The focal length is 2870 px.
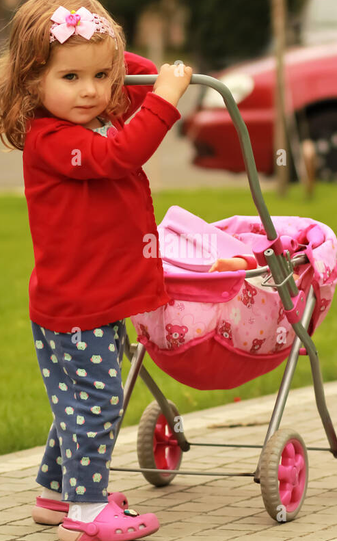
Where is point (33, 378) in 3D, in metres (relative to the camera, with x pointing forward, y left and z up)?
(13.86, 0.65, -0.52)

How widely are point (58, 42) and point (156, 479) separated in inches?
93.6

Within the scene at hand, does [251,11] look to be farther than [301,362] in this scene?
Yes

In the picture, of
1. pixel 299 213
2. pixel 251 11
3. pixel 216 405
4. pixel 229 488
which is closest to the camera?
pixel 229 488

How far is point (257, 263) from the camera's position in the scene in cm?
972

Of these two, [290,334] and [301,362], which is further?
[301,362]

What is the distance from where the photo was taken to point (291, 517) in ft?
31.2

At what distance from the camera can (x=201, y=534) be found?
30.6 ft

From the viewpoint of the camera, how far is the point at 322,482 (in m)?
10.6

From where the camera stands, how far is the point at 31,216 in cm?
895

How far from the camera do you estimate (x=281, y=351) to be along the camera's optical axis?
9.87 metres

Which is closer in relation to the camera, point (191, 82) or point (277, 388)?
point (191, 82)

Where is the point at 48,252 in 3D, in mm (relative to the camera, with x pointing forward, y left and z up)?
(8858, 371, 57)

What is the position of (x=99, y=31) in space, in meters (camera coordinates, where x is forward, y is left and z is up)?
(8.75, 0.21, 0.73)

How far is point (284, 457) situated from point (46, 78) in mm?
1580

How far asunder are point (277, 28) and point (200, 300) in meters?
18.0

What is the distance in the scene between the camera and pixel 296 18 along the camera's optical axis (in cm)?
4921

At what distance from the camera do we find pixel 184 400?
1309 centimetres

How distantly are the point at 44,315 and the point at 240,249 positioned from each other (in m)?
1.14

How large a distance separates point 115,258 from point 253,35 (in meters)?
67.9

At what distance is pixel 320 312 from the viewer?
9.99 metres

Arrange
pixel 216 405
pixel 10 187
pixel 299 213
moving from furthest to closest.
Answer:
pixel 10 187 → pixel 299 213 → pixel 216 405

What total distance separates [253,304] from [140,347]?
0.65 metres
